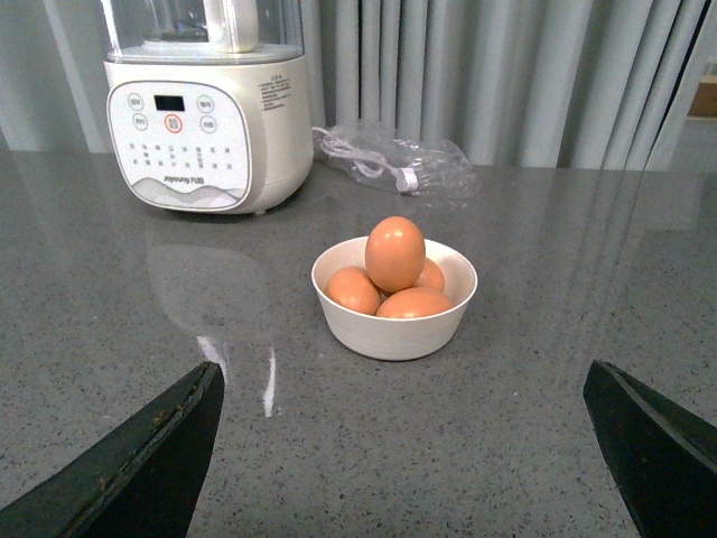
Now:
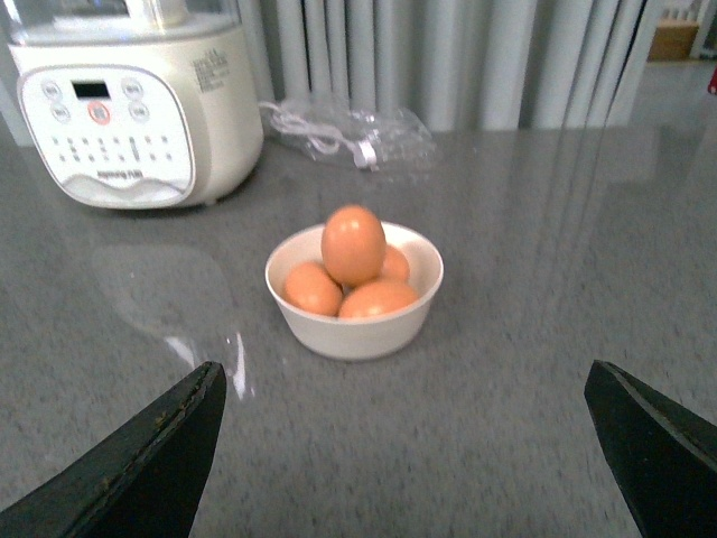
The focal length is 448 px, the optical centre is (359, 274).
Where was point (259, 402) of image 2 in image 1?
[296, 389]
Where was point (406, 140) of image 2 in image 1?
[447, 169]
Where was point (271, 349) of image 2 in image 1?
[310, 344]
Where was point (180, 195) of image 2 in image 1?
[235, 202]
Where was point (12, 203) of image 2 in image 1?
[83, 201]
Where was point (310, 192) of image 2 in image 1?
[353, 210]
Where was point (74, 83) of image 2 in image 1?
[156, 96]
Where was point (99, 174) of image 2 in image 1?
[165, 178]
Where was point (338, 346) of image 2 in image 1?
[374, 345]
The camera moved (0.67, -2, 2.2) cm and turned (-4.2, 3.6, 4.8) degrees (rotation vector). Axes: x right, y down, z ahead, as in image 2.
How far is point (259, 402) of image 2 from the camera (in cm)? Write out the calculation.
Same point in image 1: (296, 389)
Lens distortion: small
With the camera's turn undone = (296, 389) rotated by (4.2, -3.6, -4.8) degrees = (277, 362)
Shift in y = 362 − 402 = -40 px
Pixels from centre = 362 − 274 = 88 px
Depth = (focal length × move down − pixels from centre × move ahead) / shift = (448 × (-2) − 88 × 2.2) / (-40) = (-896 − 193.6) / (-40) = -1089.6 / (-40) = 27.2 cm
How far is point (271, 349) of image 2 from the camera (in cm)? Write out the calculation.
Same point in image 1: (310, 344)
Lens distortion: small
With the camera's turn undone = (310, 344) rotated by (4.2, -3.6, -4.8) degrees = (287, 316)
Shift in y = 316 − 349 = -33 px
Pixels from centre = 316 − 274 = 42 px
Depth = (focal length × move down − pixels from centre × move ahead) / shift = (448 × (-2) − 42 × 2.2) / (-33) = (-896 − 92.4) / (-33) = -988.4 / (-33) = 30.0 cm
